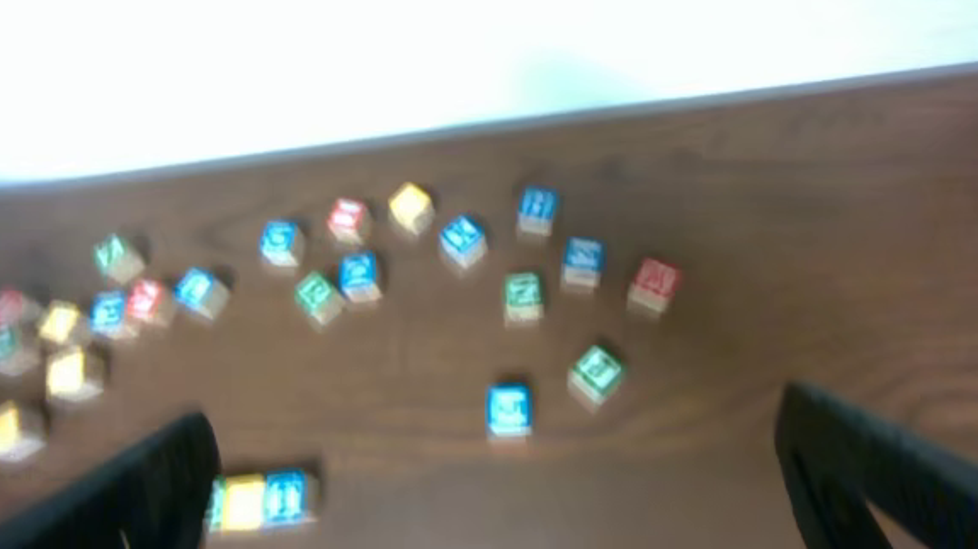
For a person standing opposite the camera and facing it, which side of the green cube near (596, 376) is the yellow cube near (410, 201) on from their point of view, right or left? right
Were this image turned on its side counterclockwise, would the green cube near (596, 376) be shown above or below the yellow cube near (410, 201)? above
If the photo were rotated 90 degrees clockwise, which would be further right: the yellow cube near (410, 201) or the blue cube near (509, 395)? the yellow cube
